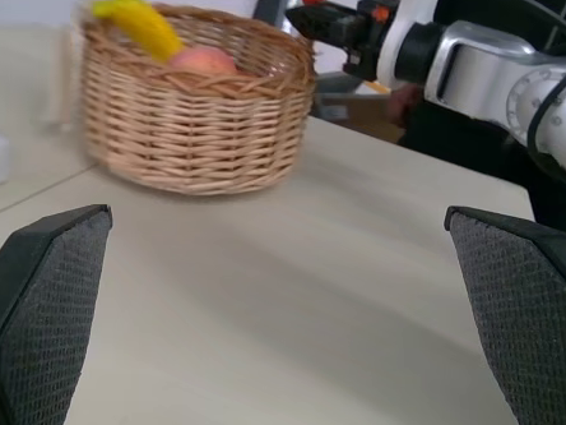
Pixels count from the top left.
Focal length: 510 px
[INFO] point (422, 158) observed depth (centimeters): 65.4
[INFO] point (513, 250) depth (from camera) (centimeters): 8.4
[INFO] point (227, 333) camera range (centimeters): 28.6
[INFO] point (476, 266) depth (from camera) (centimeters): 9.7
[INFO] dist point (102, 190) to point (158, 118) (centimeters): 7.8
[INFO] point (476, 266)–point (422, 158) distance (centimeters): 57.9
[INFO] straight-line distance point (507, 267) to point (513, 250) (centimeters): 0.3
